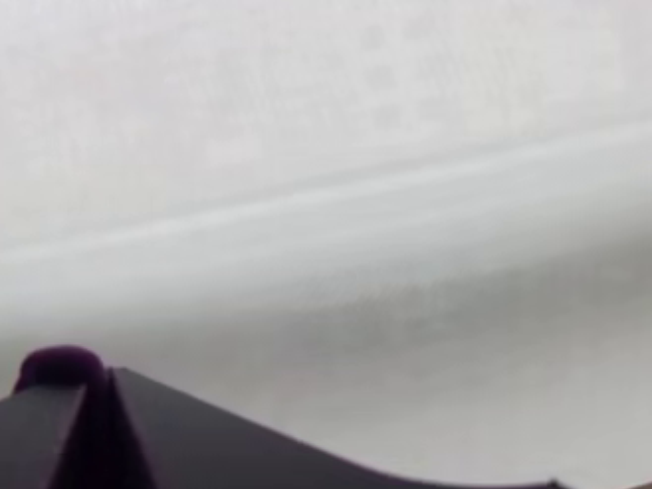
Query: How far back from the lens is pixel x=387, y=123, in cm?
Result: 41.3
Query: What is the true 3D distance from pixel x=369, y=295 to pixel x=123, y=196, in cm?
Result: 17.4
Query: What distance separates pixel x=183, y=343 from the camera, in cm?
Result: 46.0
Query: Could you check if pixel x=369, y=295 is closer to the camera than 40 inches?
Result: Yes
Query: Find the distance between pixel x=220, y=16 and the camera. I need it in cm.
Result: 38.0
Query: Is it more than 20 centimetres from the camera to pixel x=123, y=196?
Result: Yes
